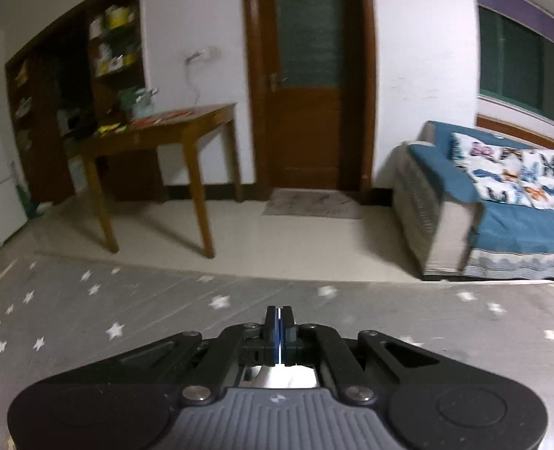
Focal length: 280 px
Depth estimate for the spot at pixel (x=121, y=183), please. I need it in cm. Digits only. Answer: 228.6
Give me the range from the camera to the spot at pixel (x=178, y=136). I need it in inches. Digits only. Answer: 47.1
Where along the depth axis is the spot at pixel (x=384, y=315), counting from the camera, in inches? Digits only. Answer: 11.9
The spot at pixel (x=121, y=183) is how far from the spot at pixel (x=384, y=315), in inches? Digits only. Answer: 101.9
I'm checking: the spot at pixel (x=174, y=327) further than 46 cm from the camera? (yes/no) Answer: No
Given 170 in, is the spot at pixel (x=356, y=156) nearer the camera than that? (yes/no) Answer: Yes
